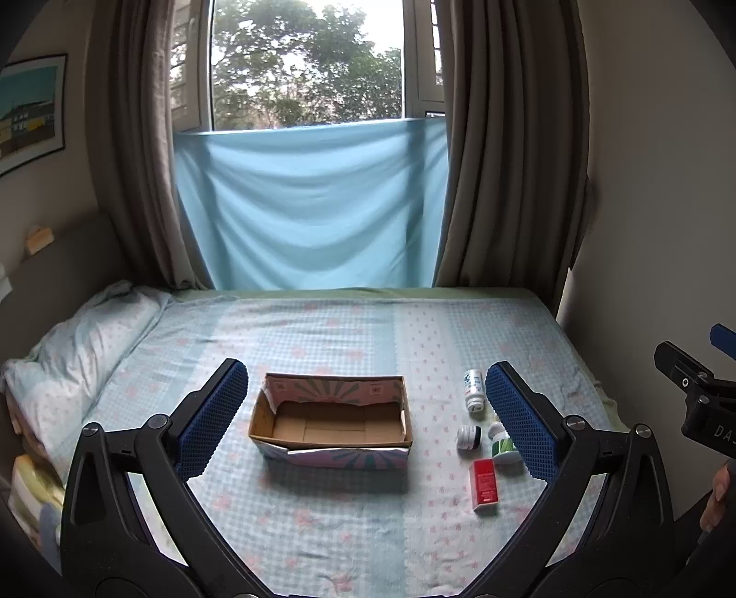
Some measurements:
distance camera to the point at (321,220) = 118 cm
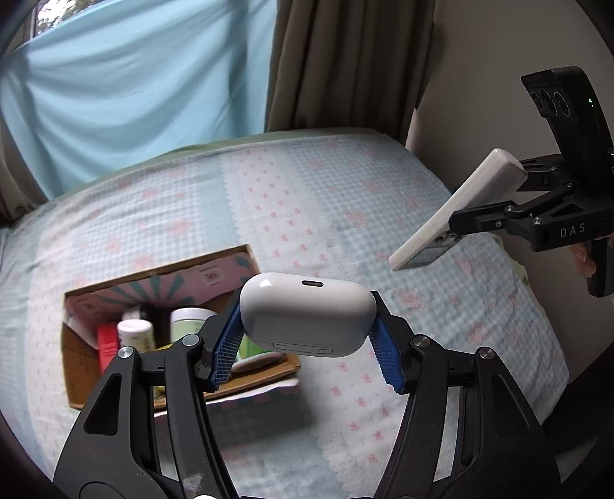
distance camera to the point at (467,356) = 6 cm
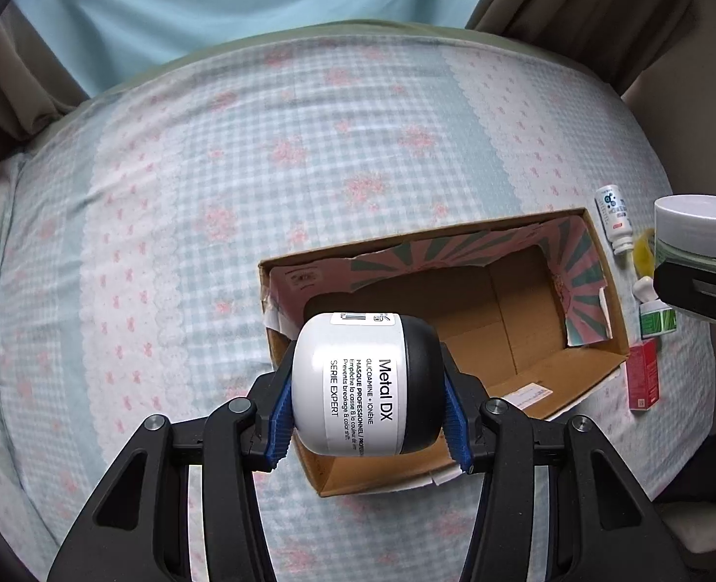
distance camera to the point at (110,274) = 29 cm
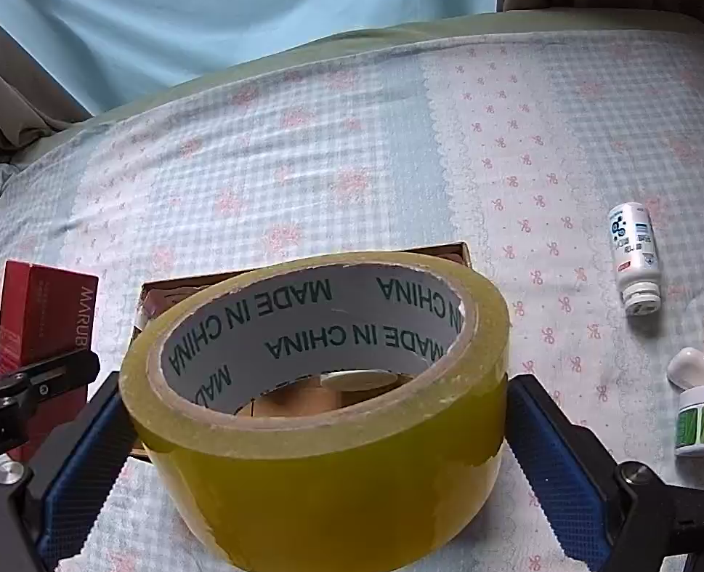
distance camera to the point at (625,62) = 51 cm
